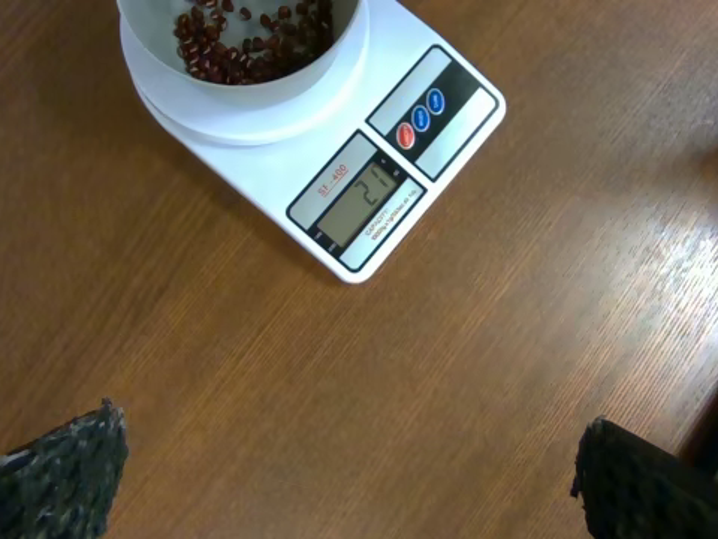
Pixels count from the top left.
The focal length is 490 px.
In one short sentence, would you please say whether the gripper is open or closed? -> The gripper is open.
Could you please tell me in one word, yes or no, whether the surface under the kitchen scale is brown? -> Yes
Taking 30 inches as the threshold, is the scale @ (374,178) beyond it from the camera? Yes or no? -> no
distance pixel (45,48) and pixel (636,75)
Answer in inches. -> 15.4 inches
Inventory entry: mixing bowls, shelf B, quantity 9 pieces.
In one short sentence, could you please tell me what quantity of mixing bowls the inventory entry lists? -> The entry lists 9 pieces.
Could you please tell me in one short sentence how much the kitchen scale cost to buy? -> I'm sorry, but I can't tell the scale's price from a photo.
